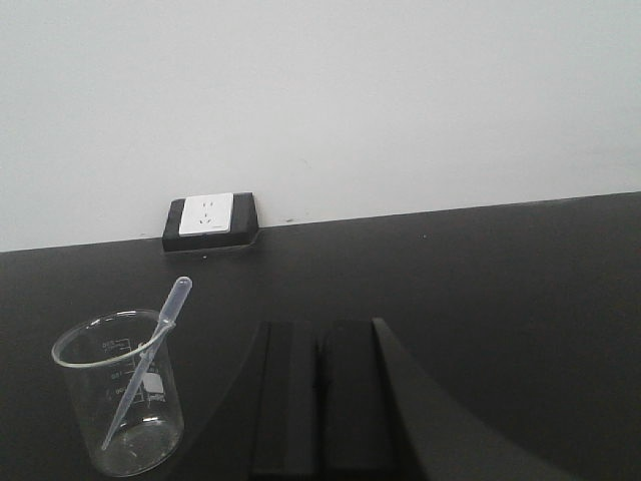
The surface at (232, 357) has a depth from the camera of 48.2 cm.
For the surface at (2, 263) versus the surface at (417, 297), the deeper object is the surface at (2, 263).
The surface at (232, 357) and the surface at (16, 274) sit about 52.3 cm from each other.
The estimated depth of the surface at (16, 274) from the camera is 80.8 cm.
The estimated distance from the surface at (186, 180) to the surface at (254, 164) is 12.7 cm.
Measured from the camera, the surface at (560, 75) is 80.3 cm away.
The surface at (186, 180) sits 88.3 cm from the camera.
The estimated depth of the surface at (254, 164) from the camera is 86.9 cm.
